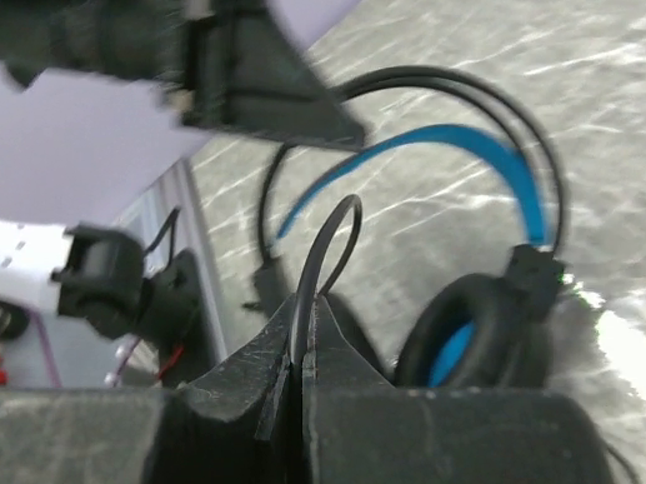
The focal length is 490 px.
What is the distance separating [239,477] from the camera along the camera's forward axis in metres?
0.053

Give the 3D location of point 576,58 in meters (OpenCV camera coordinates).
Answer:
(0.212, -0.154, 0.408)

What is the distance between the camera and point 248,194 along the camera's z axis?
1.954 feet

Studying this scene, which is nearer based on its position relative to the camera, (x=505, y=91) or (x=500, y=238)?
(x=500, y=238)

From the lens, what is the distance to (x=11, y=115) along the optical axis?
0.620 m

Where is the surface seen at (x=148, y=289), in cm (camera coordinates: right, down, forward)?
(-17.0, 4.6, 47.7)

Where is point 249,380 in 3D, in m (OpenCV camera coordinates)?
(-0.012, 0.023, 0.082)

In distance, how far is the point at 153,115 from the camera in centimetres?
68.1

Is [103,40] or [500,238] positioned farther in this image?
[500,238]

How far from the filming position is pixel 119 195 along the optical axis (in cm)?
74.2

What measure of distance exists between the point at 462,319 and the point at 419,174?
197mm

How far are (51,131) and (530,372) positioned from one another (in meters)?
0.651

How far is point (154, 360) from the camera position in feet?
1.741

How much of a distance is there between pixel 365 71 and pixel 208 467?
0.577m

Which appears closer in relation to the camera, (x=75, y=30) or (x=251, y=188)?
(x=75, y=30)

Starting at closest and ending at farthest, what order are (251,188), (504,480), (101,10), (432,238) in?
(504,480)
(101,10)
(432,238)
(251,188)

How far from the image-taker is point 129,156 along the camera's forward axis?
0.708 m

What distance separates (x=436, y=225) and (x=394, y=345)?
4.19 inches

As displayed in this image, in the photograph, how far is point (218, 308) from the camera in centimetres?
52.5

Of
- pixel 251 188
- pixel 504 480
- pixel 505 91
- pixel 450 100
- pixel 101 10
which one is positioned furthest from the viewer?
pixel 251 188

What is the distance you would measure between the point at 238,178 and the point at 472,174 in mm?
318

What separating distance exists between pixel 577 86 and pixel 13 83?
0.402 meters

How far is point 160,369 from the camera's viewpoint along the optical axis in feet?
1.681
